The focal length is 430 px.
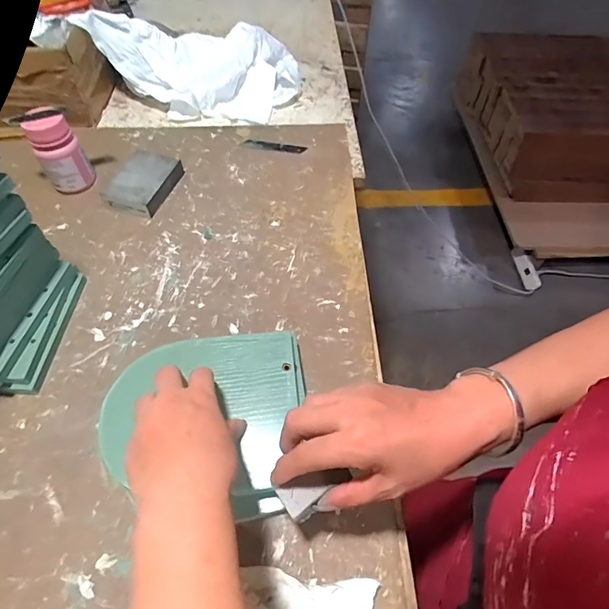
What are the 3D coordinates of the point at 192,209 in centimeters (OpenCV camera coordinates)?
(-15.7, -13.3, 59.5)

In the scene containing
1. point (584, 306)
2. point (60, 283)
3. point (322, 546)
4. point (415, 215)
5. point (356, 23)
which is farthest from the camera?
point (415, 215)

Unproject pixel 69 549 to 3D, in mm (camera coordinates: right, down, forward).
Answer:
(-195, 203, 352)

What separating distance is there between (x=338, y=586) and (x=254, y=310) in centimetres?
27.8

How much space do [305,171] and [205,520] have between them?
528mm

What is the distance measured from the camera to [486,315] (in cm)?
152.3

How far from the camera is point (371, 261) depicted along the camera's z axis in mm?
1818

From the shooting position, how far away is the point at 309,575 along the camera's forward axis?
34.2 cm

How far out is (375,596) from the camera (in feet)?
1.092

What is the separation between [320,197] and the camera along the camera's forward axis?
1.972ft

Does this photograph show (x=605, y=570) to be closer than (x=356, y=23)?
Yes

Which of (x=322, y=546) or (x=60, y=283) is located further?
(x=60, y=283)

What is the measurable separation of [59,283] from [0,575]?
28.1 centimetres

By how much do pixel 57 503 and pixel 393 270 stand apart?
1582mm

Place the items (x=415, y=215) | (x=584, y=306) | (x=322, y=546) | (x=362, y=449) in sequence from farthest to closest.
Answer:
(x=415, y=215)
(x=584, y=306)
(x=322, y=546)
(x=362, y=449)

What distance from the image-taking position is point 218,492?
238 mm

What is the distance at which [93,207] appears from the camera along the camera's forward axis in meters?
0.591

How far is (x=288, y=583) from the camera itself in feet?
1.095

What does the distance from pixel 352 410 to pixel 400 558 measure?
0.152 meters

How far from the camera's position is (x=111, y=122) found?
0.751 metres

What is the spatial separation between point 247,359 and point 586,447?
279 mm

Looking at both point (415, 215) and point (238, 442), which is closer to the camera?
point (238, 442)

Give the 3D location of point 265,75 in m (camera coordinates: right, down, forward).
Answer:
(-0.073, -0.425, 0.790)
